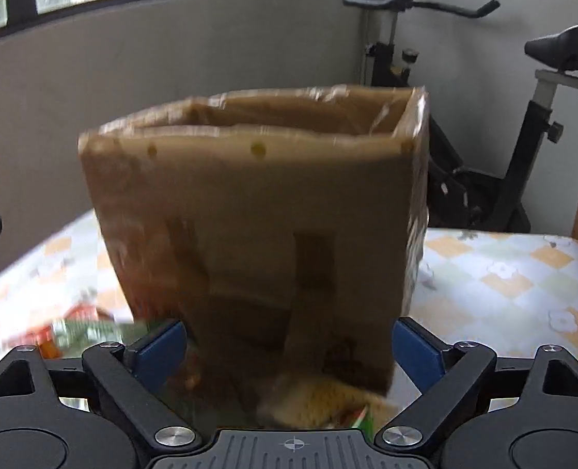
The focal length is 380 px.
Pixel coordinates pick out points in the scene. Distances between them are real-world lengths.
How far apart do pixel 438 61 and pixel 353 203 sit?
1.302m

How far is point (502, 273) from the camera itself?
45.7cm

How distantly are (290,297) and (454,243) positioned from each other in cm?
32.8

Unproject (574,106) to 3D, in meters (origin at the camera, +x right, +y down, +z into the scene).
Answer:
(0.816, -0.373, 0.848)

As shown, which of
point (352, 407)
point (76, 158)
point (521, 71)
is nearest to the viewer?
point (352, 407)

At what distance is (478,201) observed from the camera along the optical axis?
3.395 feet

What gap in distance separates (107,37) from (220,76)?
430 millimetres

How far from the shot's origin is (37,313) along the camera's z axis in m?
0.453

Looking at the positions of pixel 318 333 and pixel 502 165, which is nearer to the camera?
pixel 318 333

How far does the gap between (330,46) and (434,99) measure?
0.470 m

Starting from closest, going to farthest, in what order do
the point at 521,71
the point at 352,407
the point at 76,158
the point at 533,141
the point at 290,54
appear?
the point at 352,407 < the point at 533,141 < the point at 521,71 < the point at 76,158 < the point at 290,54

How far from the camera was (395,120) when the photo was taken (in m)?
0.401

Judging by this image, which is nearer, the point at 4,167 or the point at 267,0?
the point at 4,167

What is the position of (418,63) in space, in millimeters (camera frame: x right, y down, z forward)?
(507, -676, 1363)

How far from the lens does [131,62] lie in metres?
1.108

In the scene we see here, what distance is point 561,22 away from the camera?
79.2cm

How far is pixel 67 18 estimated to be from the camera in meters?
1.030

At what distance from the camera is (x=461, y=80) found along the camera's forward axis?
1.215 meters

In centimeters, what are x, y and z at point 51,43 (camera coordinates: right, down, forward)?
(-74.9, -60.3, 94.4)

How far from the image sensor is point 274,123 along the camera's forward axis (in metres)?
0.450

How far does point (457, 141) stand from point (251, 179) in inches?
50.76

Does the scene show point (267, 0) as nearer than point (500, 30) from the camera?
No

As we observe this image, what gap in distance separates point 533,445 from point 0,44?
1389 mm
